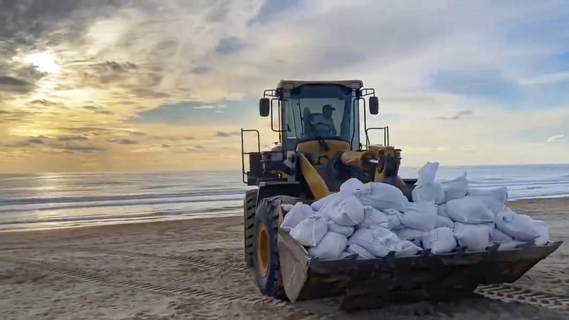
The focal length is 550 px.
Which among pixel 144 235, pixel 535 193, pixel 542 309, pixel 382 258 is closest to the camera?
pixel 382 258

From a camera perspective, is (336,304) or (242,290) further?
(242,290)

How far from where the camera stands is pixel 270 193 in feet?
26.5

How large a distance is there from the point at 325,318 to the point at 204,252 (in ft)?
19.1

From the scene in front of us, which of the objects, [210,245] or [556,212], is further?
[556,212]

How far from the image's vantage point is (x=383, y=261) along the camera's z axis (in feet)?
16.7

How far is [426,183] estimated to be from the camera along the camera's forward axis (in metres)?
6.19

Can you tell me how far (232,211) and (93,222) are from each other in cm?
611

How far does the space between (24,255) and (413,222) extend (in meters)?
9.83

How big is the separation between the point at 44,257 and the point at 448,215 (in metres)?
9.15

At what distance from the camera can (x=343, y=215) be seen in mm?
5355

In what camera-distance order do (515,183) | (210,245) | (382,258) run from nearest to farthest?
(382,258) < (210,245) < (515,183)

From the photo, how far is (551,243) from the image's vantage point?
18.4 ft

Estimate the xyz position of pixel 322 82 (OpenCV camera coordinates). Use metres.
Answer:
(0.60, -1.23, 8.76)

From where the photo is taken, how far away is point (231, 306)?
6773 mm

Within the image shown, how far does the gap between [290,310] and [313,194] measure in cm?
171

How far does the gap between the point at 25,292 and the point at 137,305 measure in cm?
220

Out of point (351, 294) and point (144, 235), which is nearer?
point (351, 294)

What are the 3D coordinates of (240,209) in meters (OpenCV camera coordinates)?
(-2.07, 2.33, 25.78)

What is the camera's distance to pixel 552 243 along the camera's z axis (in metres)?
5.56

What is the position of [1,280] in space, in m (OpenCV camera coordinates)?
(-4.74, 2.02, 9.20)

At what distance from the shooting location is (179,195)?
36875mm

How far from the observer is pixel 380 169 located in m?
7.00
